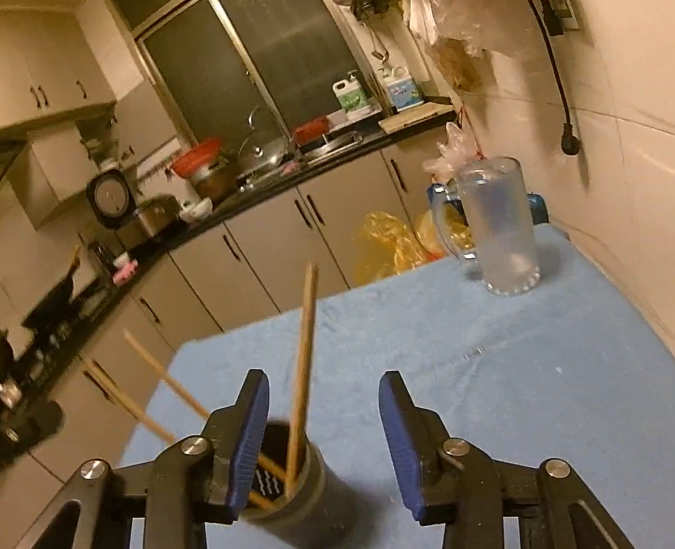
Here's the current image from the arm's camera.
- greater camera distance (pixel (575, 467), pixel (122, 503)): Pixel (575, 467).
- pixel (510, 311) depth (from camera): 37 cm.
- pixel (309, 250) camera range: 153 cm.
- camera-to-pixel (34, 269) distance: 122 cm.
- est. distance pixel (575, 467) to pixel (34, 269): 195 cm.
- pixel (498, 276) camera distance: 39 cm.
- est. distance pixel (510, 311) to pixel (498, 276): 5 cm.
